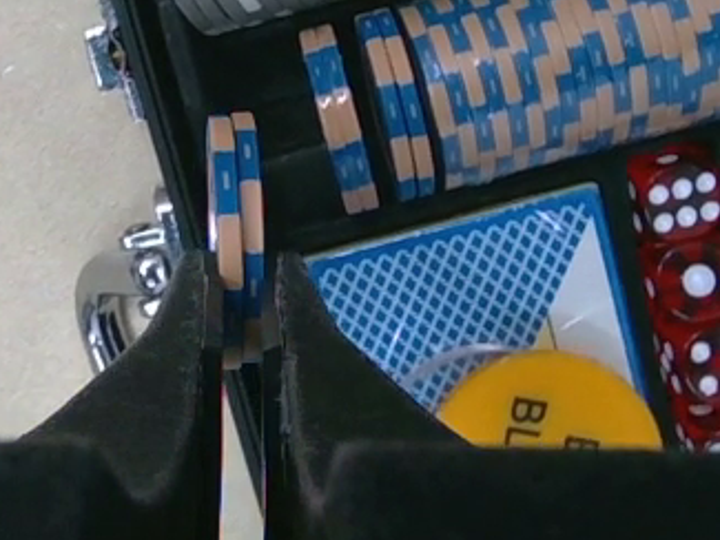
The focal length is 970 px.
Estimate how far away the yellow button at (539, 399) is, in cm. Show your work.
Real size: about 3.9 cm
Endpoints: (448, 399), (641, 399)
Apparent size = 641 - 448 = 193 px
Distance = focal length * real size / apparent size = 970 * 3.9 / 193 = 19.6 cm
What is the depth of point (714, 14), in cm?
17.6
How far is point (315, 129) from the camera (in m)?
0.201
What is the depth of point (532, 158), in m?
0.189
